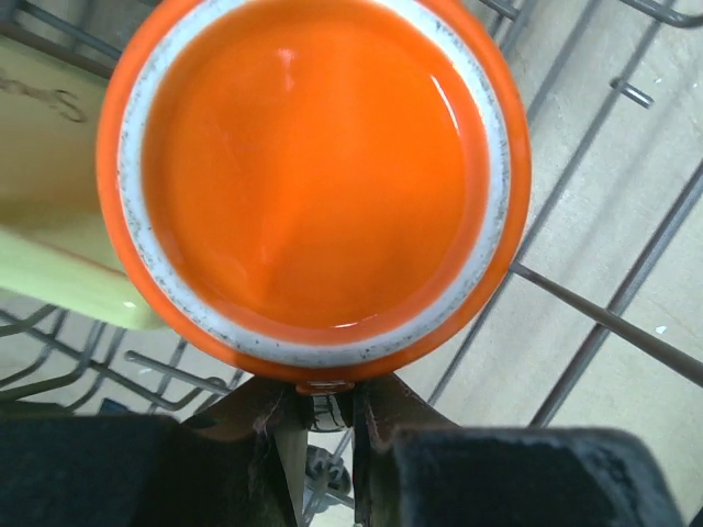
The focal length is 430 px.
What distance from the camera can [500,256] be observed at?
0.082 m

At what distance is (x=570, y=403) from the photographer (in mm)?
271

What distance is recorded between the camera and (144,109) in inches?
2.93

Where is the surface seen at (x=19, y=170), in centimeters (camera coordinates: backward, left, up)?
(-12.2, 9.8, 2.8)

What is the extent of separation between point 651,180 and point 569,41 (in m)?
0.090

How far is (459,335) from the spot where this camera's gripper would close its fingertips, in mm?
132

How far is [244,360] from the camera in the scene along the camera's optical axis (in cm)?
8.6

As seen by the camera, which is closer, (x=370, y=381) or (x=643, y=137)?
(x=370, y=381)

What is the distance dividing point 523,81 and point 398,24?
18.0 centimetres

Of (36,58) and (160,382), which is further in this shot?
(160,382)

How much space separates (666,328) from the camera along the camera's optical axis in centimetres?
26.0

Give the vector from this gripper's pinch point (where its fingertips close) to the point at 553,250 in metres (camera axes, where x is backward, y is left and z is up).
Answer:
(-0.099, -0.122, 0.034)

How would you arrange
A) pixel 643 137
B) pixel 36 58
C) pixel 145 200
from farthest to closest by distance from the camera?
pixel 643 137 > pixel 36 58 > pixel 145 200

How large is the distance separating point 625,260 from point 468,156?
219 mm

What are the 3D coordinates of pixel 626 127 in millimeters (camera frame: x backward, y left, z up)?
(-232, -148, 76)

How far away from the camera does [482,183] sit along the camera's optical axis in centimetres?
8.0

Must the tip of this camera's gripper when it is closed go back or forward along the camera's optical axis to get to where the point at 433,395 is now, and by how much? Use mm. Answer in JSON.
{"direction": "forward", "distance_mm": 120}

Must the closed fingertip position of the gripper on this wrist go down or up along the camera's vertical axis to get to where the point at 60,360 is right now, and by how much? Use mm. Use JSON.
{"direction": "down", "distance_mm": 33}

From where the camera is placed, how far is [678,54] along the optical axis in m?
0.223

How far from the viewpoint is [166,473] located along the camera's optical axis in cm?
3.6

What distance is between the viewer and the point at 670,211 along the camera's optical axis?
243mm

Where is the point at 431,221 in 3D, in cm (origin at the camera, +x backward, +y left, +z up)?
(-8.3, -1.4, 0.9)

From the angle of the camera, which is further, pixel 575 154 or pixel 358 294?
pixel 575 154

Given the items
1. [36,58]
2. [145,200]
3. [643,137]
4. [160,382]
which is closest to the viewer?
[145,200]

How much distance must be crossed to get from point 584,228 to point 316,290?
21.4cm

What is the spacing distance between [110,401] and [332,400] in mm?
234

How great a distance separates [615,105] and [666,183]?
0.178ft
